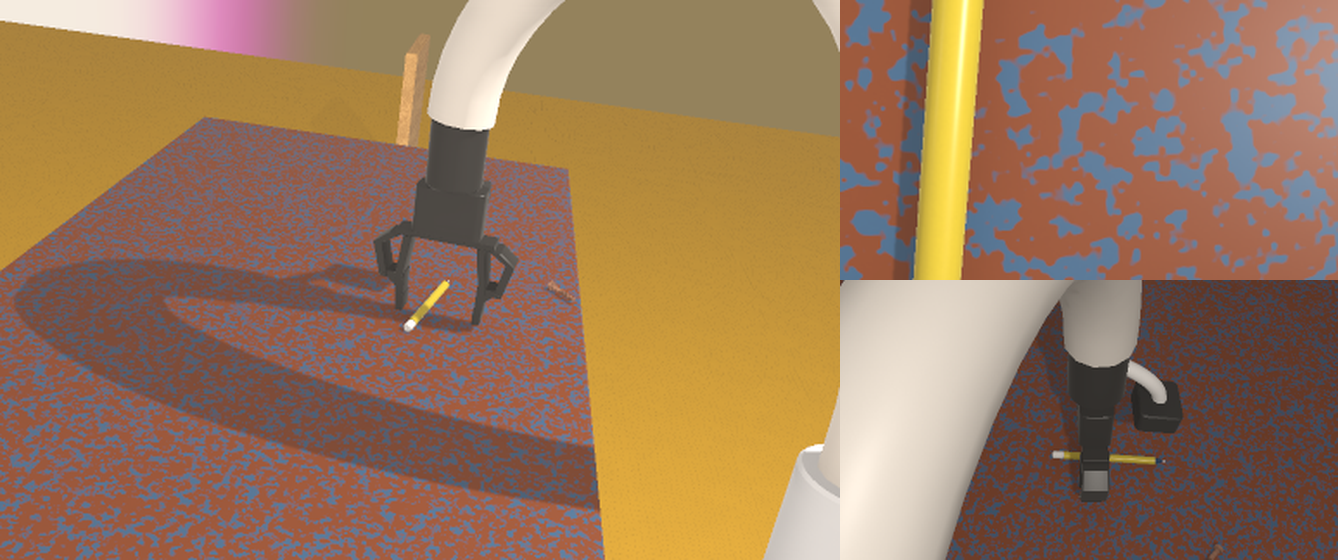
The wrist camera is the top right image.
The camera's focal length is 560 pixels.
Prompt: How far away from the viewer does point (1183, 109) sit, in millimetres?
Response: 101mm

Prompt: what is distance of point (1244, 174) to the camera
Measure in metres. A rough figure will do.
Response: 0.10m

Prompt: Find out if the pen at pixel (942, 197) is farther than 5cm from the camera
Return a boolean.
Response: True

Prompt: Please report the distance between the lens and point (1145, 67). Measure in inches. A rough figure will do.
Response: 4in

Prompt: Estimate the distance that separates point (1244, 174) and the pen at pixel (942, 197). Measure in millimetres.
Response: 54mm

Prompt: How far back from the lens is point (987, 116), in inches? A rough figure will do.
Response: 4in

